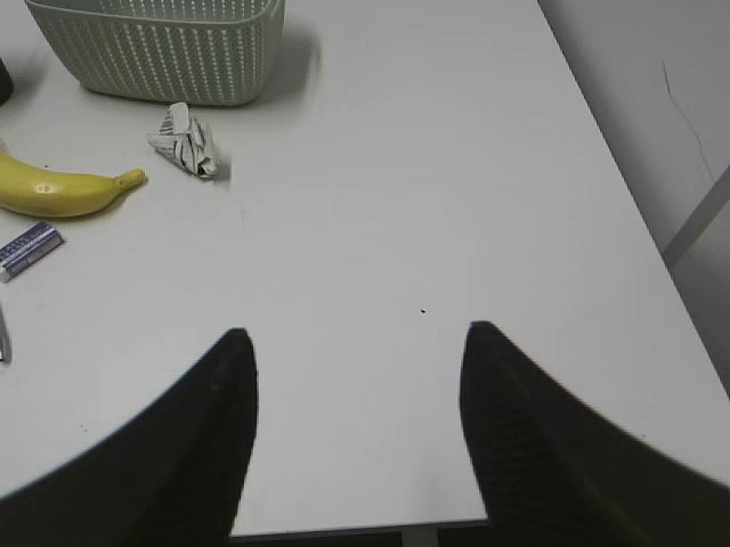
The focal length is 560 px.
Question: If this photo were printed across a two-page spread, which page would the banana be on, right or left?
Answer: left

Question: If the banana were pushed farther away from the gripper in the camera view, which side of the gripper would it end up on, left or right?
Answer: left

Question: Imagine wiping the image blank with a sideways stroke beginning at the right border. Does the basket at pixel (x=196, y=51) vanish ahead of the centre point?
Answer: no

